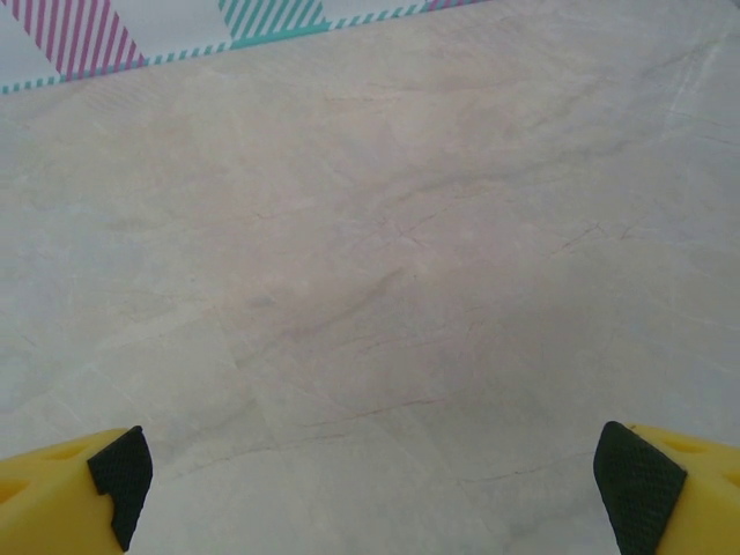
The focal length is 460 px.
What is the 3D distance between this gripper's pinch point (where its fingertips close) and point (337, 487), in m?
0.10

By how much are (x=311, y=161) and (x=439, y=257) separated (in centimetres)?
11.2

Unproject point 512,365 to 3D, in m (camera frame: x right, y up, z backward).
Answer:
(0.065, -0.038, -0.199)

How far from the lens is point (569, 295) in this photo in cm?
21.2

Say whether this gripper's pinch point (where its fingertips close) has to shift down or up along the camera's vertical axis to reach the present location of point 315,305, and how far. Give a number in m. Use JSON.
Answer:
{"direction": "up", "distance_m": 0.021}

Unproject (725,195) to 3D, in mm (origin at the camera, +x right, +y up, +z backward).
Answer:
(182, 42, -227)

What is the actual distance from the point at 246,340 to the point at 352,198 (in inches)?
4.02

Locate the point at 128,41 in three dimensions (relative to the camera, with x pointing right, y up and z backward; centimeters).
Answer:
(-21.3, 21.6, -40.8)

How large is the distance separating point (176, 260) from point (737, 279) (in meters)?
0.28

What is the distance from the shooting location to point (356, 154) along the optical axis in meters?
0.29

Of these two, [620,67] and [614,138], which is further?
[620,67]

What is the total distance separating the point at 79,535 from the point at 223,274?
0.621ft

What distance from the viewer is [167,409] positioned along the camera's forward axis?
0.21 meters

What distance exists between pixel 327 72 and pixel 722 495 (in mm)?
345

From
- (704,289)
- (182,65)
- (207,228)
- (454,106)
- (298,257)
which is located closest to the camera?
(704,289)

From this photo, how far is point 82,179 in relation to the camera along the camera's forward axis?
12.73 inches

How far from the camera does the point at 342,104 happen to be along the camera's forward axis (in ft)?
1.04

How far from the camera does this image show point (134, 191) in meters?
0.31

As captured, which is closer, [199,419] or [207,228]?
[199,419]

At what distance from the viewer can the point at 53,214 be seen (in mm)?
308

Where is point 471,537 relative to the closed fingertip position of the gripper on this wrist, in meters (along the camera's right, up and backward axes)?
(0.038, -0.060, -0.074)

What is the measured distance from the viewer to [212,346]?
9.05 inches

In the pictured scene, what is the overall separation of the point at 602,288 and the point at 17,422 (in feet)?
0.96

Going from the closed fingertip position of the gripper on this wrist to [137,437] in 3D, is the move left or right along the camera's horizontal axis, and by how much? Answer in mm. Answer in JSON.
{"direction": "left", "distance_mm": 47}

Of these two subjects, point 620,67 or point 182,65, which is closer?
point 620,67

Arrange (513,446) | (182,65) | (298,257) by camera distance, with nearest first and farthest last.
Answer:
1. (513,446)
2. (298,257)
3. (182,65)

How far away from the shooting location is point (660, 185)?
0.24 meters
